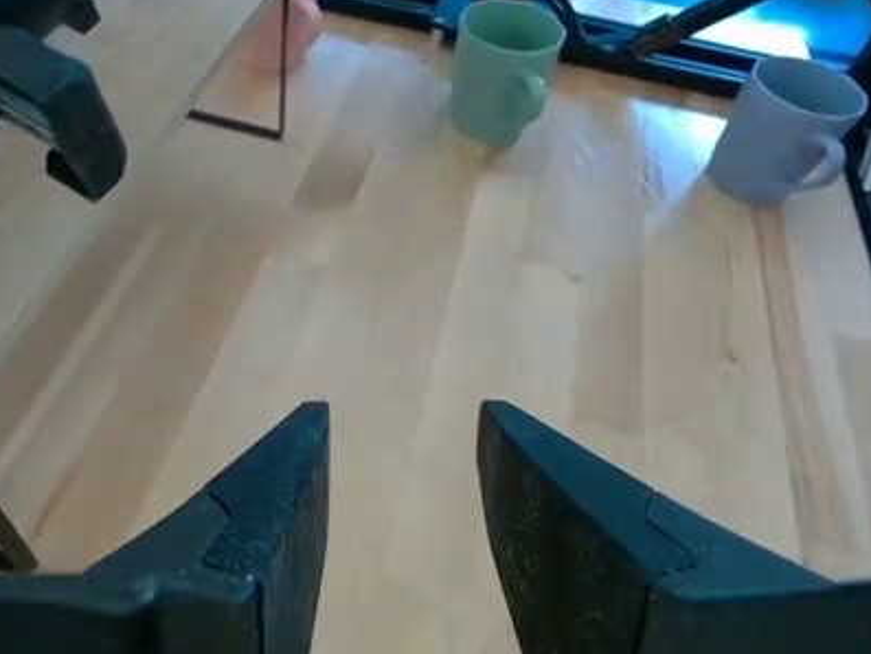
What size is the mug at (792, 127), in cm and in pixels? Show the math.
Real size ≈ 12.4 cm
Edges: (758, 204), (821, 64)
Size in pixels = √((821 - 758)² + (204 - 64)²) = 154 px
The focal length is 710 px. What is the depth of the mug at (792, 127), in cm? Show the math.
Depth = focal length · real size / size in pixels = 710 · 12.4 / 154 = 57.2 cm
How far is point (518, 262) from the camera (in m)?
0.557
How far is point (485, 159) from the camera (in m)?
0.634
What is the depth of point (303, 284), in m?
0.525
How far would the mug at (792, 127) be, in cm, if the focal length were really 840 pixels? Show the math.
Depth = focal length · real size / size in pixels = 840 · 12.4 / 154 = 67.6 cm
